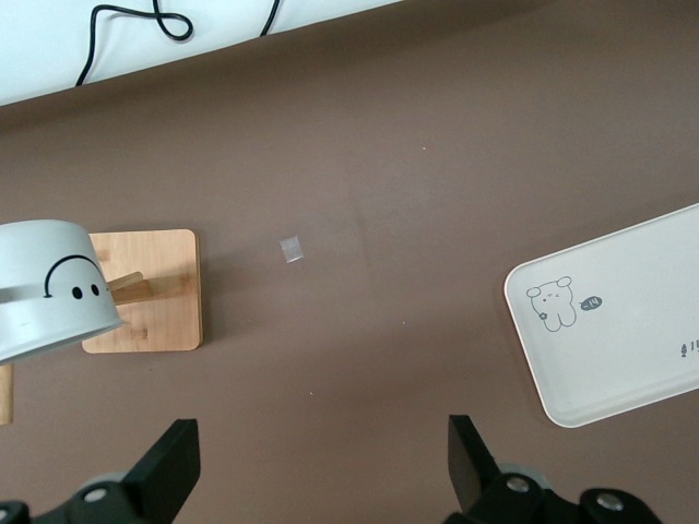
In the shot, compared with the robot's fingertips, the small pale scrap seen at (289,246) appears higher.
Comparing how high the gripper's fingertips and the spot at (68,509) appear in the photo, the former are higher.
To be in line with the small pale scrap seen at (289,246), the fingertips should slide 0.07 meters left.
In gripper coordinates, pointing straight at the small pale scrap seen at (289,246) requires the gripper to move up.
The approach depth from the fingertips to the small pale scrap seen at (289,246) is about 0.40 meters.
